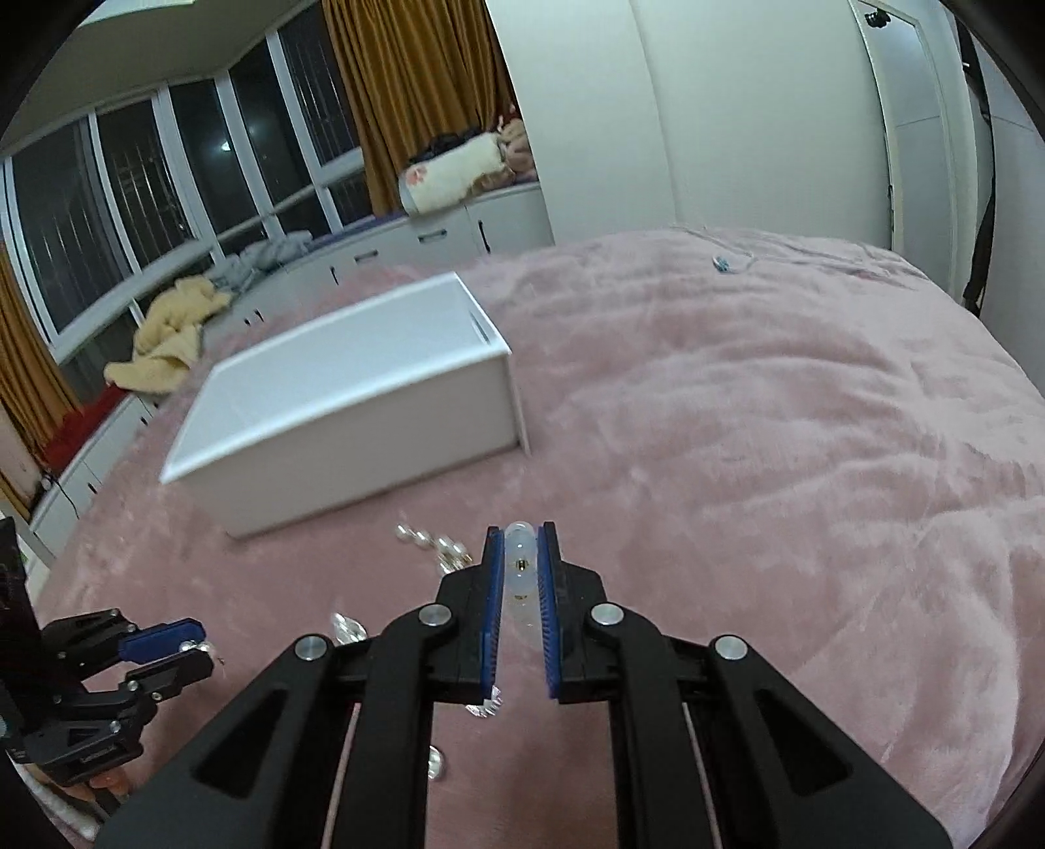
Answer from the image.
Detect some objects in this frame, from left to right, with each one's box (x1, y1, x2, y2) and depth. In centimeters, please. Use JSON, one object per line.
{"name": "white box", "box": [160, 274, 528, 537], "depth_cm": 24.7}
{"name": "grey cloth", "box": [204, 231, 312, 295], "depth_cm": 159.4}
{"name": "silver earring", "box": [331, 613, 368, 645], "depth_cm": 21.7}
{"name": "pearl hair clip", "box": [395, 523, 474, 574], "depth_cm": 25.2}
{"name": "silver earring", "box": [428, 745, 445, 781], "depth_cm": 15.1}
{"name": "silver earring", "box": [466, 685, 503, 718], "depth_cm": 17.6}
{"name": "stuffed toy", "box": [500, 118, 537, 180], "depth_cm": 124.1}

